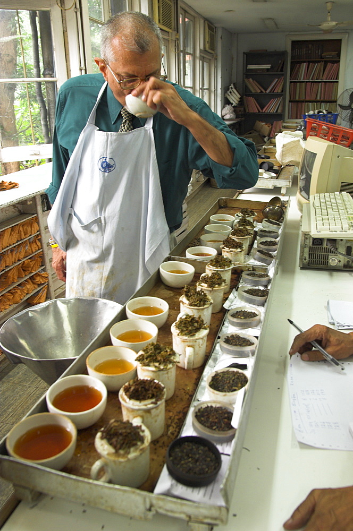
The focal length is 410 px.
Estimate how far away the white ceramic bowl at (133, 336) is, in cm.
122.2
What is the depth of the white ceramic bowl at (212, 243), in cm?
201.4
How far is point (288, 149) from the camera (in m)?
3.760
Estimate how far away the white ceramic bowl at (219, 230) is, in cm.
214.8
